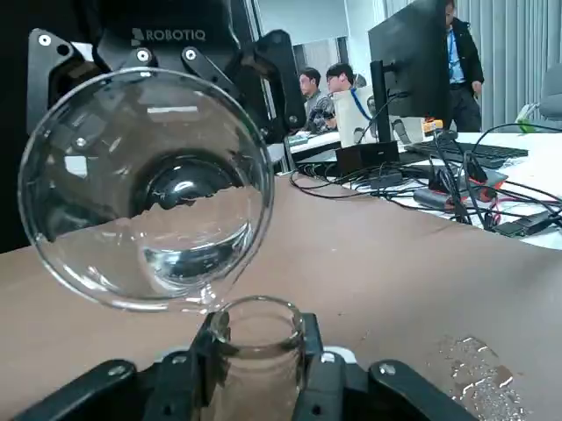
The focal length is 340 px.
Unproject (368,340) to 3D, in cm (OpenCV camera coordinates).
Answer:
(9.2, 13.8, 36.2)

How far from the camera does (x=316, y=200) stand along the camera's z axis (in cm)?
91.7

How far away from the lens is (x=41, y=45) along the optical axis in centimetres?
20.3

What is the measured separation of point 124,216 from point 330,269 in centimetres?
37.1

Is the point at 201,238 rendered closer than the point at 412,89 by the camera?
Yes

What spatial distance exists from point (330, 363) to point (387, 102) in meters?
1.15

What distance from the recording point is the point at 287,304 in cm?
14.8

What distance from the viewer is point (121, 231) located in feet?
0.71

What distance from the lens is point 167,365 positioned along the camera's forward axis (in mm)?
105

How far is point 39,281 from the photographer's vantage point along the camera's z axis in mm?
769

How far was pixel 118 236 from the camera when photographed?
21.5cm

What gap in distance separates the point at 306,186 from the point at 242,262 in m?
0.88

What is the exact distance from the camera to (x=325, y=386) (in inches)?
3.62

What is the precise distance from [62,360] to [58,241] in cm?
35.4

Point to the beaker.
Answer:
(97,211)

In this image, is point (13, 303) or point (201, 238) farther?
point (13, 303)

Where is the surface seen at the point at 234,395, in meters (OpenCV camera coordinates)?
(-0.018, 0.069, 0.127)

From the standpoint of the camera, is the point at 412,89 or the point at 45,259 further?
the point at 412,89
